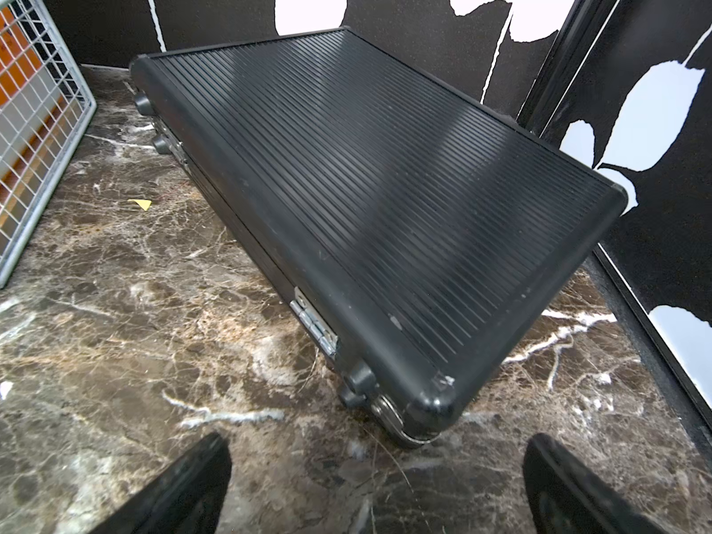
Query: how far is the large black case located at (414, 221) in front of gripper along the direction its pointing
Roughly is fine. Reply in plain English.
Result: For the fingertips to be even with the large black case, the arm must advance 84 millimetres.
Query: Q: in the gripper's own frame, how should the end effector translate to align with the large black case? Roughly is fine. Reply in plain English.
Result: Aiming the tool tip at the large black case without moving forward requires 20 millimetres right and 43 millimetres up.
